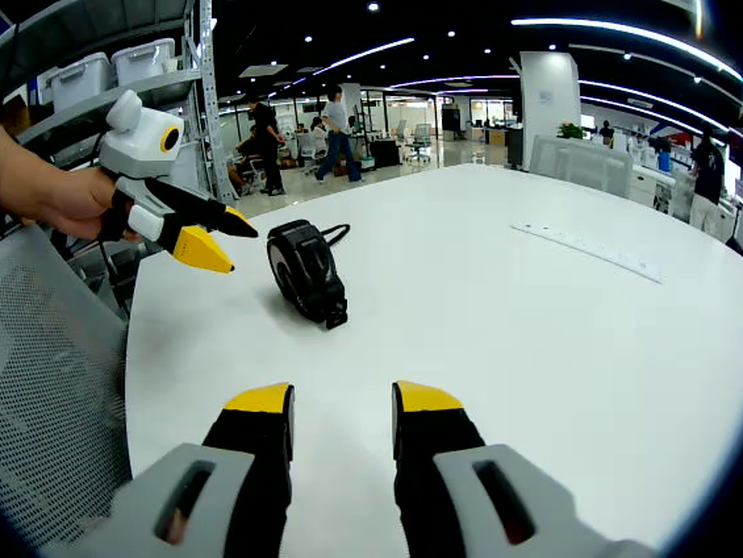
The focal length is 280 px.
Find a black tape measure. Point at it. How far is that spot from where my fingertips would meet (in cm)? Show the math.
Where the fingertips would meet: at (353, 380), depth ≈ 12.5 cm
Black tape measure: at (301, 257), depth ≈ 24.1 cm
Ahead = object depth − fingertip depth = 24.1 − 12.5 = 11.6 cm
Right of the fingertips ≈ -4.2 cm
Down from the fingertips ≈ -5.8 cm
Distance = √(ahead² + right² + down²) = √(11.6² + (-4.2)² + (-5.8)²) = 13.6 cm
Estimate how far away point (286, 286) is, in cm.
27.4
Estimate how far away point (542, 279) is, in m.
0.269
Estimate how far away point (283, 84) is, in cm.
507.6
